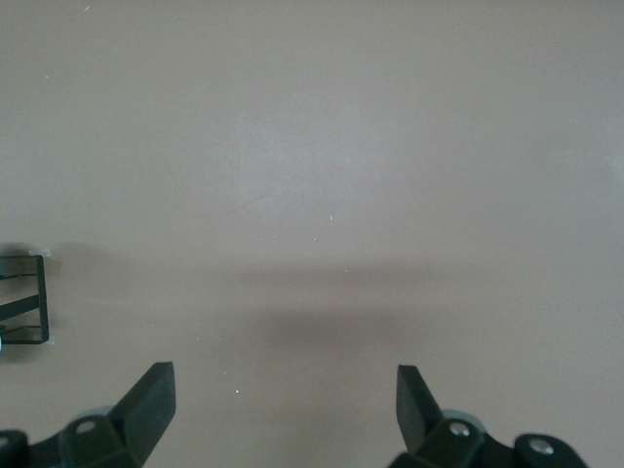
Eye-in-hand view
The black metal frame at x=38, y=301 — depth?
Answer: 21.3in
